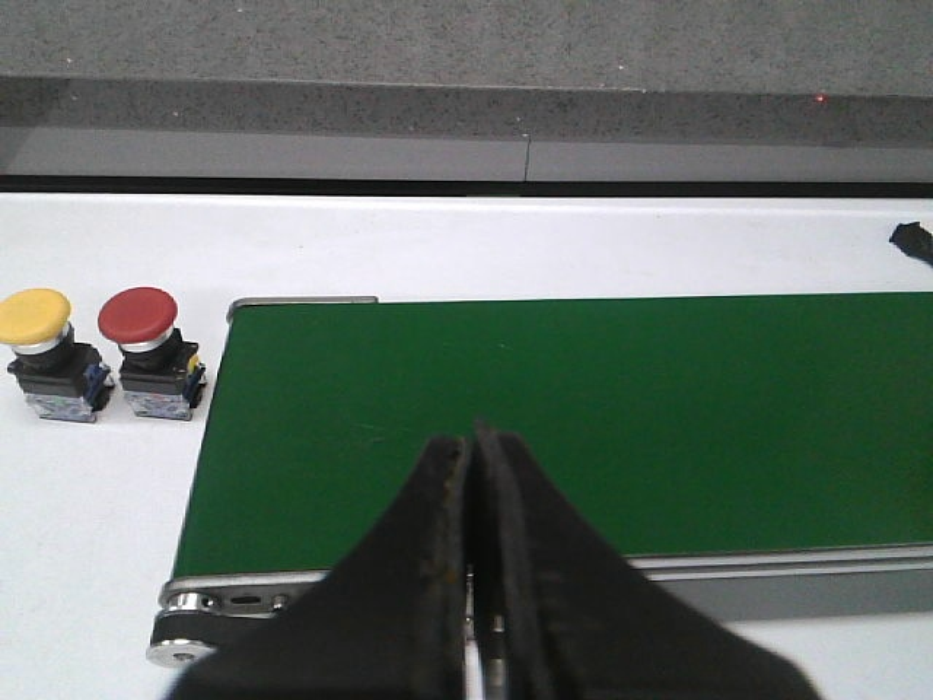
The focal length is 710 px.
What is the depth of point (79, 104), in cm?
50.7
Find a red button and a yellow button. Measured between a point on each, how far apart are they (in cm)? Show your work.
Red button: at (137, 314), depth ≈ 37.3 cm
Yellow button: at (34, 314), depth ≈ 37.0 cm
Difference across the image ≈ 5.1 cm
Depth difference = 37.3 - 37.0 = 0.3 cm
Distance = √(difference across the image² + depth difference²) = √(5.1² + 0.3²) = 5.1 cm
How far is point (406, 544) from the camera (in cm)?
7.9
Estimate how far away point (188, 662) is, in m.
0.29
